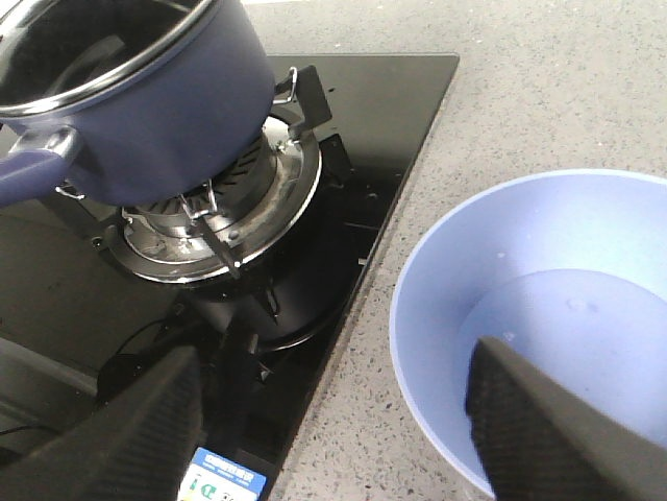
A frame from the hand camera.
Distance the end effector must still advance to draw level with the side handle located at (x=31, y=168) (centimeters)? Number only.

15.0

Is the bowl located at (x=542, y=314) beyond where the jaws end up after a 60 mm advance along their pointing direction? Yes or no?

yes

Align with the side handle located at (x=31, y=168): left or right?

left

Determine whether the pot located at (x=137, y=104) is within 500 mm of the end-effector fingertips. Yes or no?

yes

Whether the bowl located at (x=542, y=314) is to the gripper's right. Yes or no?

yes

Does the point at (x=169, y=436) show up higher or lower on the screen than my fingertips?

lower

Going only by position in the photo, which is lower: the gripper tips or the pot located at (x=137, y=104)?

the gripper tips

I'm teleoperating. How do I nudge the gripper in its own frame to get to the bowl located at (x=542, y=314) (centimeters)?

right 10.5, down 5.6, forward 13.1

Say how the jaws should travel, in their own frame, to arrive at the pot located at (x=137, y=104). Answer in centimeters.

left 10.0, up 4.3, forward 17.1

